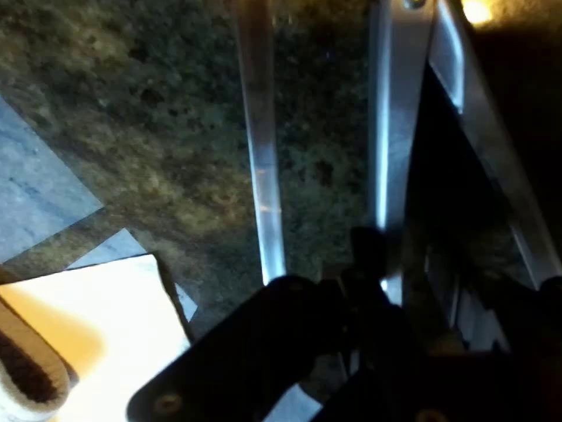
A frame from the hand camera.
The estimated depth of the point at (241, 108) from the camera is 7 inches.
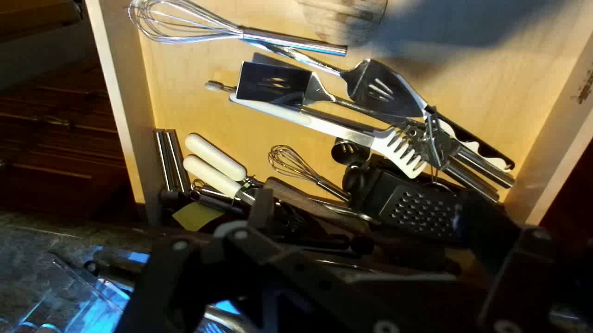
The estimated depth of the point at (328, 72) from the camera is 18 inches.
